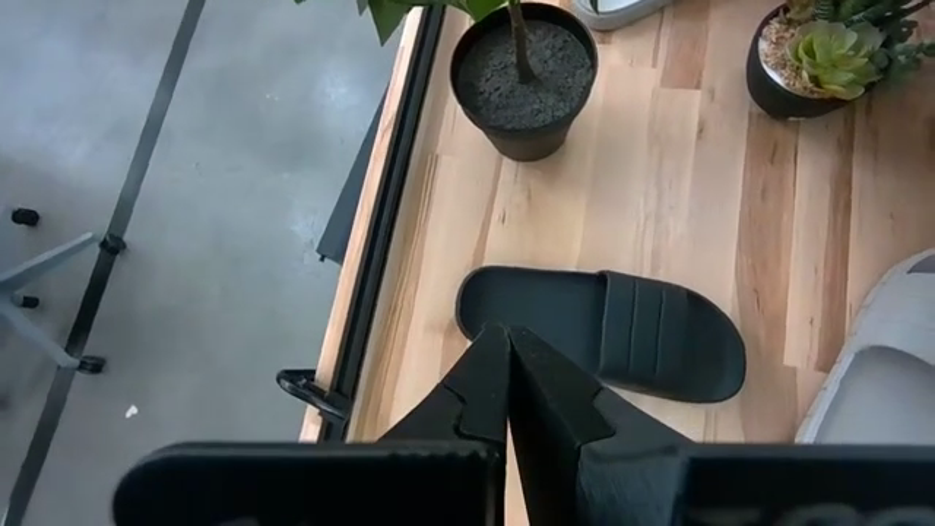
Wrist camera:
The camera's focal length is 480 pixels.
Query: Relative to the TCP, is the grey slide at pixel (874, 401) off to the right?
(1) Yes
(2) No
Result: 1
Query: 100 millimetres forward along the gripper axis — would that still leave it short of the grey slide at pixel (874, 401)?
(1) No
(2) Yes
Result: 2
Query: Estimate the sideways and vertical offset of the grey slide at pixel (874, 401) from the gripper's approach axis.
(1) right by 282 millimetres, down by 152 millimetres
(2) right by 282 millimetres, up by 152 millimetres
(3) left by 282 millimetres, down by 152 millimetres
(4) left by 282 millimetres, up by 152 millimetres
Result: 1
